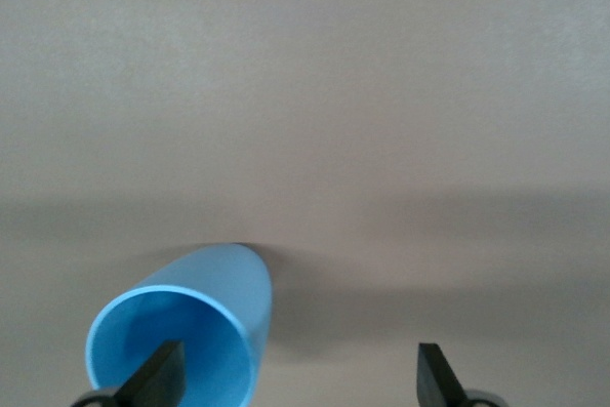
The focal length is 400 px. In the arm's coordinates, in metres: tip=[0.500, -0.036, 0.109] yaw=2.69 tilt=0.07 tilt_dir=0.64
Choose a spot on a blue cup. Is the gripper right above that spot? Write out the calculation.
Blue cup: pixel (208, 300)
Going straight down, the gripper lands at: (318, 264)
Offset right in the image ≈ -0.044 m
Offset up in the image ≈ 0.017 m, ignoring height (the point only appears below the landing spot because of the viewpoint)
Image right, in the arm's axes = (cos(yaw), sin(yaw)) = (cos(2.69), sin(2.69)) = (-0.900, 0.436)
Image up, in the arm's axes = (-sin(yaw), cos(yaw)) = (-0.436, -0.900)
Move = offset right × image right + offset up × image up = -0.044 × (-0.900, 0.436) + 0.017 × (-0.436, -0.900) = (0.032, -0.034) m
Target = tip + move = (0.500, -0.036) + (0.032, -0.034) = (0.532, -0.070) m
Length of the move = √(0.032² + (-0.034)²) = 0.047 m
Lined up (within 0.02 m)? 0.047 ≥ 0.02, so no
